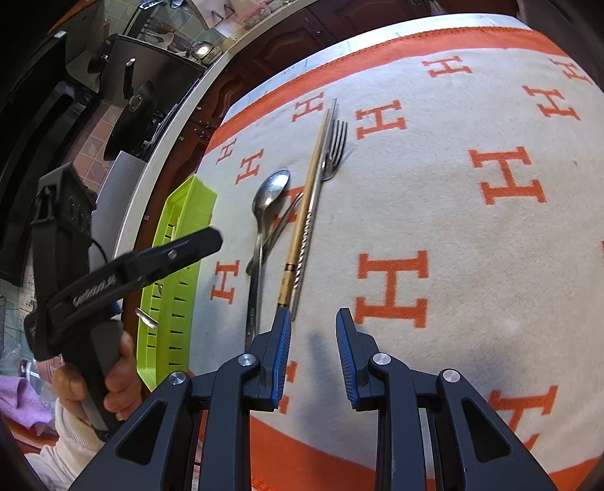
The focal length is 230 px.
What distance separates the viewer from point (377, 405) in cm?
6.7

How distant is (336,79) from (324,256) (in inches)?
9.58

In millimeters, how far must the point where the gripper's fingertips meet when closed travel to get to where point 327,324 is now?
26

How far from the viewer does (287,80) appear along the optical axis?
327 mm

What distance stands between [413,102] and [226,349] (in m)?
0.292

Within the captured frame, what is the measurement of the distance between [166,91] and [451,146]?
1.018m

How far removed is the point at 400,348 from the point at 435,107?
18.9 centimetres

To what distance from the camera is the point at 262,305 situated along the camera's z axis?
0.631 ft

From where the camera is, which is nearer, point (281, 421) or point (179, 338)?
point (281, 421)

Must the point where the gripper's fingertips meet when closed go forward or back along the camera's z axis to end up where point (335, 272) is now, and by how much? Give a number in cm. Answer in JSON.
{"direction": "forward", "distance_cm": 3.1}

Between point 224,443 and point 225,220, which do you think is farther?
point 225,220

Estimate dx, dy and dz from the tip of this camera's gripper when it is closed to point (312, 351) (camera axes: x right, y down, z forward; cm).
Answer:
(-0.1, 2.7, 2.3)

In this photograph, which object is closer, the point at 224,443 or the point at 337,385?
the point at 224,443

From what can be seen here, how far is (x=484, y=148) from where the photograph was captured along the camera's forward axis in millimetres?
115

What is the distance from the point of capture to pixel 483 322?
9.6 cm

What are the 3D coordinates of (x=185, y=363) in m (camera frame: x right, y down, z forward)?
(-0.161, 0.131, 0.239)

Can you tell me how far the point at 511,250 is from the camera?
9.5cm

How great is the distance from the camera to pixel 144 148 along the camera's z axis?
494mm

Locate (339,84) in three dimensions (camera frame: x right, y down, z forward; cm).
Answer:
(3.3, -21.8, 22.7)

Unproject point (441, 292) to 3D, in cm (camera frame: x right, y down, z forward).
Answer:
(7.3, 1.9, 11.5)

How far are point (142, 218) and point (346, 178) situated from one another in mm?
471

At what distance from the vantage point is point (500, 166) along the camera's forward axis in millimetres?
105

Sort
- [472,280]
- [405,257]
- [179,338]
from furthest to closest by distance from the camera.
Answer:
1. [179,338]
2. [405,257]
3. [472,280]

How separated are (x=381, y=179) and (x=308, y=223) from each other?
6.6 centimetres

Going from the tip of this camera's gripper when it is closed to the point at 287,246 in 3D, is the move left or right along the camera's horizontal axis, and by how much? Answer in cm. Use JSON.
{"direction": "left", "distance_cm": 2.3}

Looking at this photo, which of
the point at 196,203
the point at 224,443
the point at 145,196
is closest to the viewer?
the point at 224,443

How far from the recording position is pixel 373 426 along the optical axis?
0.365ft
